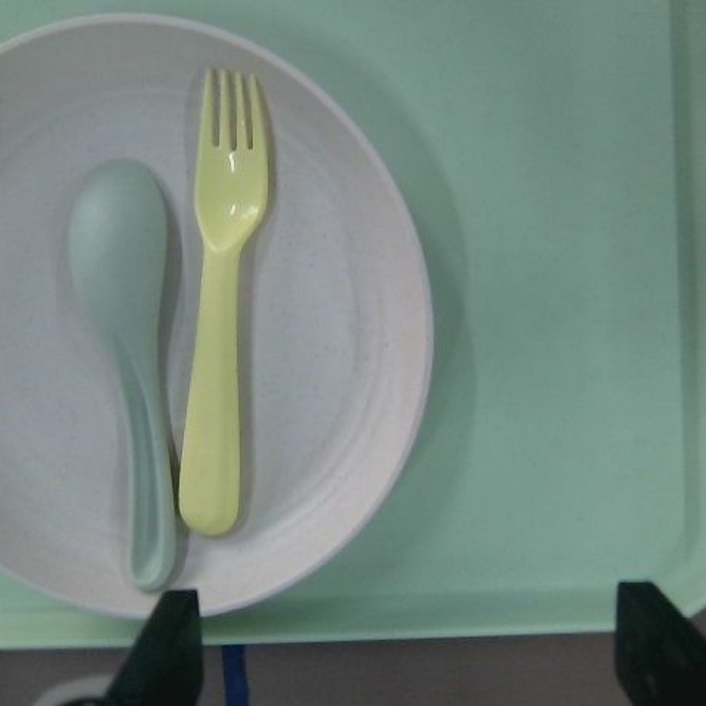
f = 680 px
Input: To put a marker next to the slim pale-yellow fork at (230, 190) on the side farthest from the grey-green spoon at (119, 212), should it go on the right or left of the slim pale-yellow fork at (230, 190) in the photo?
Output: right
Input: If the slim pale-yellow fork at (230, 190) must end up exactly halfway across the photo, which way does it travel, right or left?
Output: right
